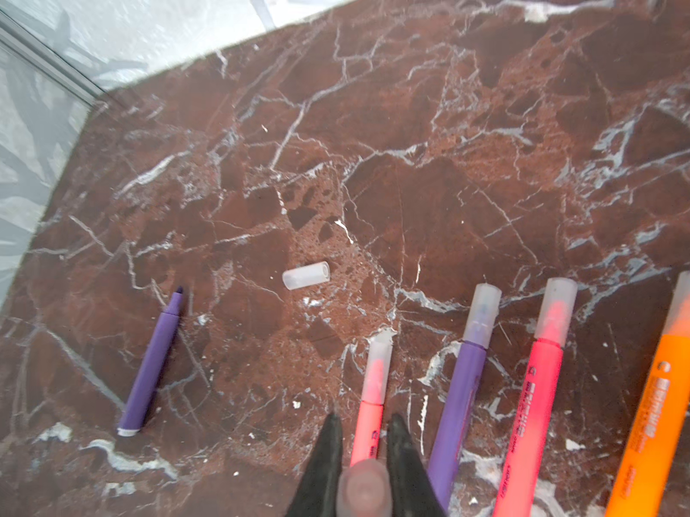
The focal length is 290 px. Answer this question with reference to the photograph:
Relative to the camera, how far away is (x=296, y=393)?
0.220 meters

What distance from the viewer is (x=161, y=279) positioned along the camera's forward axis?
1.048 ft

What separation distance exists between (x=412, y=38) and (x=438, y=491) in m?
0.357

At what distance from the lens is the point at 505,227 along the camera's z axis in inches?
7.84

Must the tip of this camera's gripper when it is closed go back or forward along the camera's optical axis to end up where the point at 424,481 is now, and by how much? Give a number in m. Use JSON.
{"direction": "back", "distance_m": 0.031}

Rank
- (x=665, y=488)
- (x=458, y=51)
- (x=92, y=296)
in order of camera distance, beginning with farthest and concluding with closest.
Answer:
(x=92, y=296), (x=458, y=51), (x=665, y=488)

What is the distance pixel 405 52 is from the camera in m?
0.291

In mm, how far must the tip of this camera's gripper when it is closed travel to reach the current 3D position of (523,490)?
117

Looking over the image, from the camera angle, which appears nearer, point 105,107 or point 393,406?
point 393,406

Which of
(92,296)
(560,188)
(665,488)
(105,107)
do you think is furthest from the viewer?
(105,107)

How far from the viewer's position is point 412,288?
0.692ft

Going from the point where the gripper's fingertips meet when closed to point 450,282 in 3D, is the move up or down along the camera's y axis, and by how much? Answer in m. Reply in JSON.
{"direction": "up", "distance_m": 0.035}

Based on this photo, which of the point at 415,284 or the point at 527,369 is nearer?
the point at 527,369

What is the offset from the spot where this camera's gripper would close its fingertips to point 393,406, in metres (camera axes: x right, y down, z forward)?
(0.028, 0.041, 0.097)

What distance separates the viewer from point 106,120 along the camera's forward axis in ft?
1.635

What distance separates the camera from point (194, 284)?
11.72 inches

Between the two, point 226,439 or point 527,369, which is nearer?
point 527,369

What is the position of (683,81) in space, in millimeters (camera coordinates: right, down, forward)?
(228, -112, 184)

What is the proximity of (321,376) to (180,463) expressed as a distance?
0.136 metres

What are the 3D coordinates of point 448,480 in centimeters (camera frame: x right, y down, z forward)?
(5.7, 11.5, 15.7)

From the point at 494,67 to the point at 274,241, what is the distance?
24.2 centimetres

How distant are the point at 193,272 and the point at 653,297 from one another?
0.360m

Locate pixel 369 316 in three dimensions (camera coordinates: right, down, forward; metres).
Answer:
(0.019, 0.041, 0.217)

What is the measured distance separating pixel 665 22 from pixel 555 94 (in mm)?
85

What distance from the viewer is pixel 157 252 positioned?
0.336 m

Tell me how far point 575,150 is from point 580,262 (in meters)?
0.079

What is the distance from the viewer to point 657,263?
0.159m
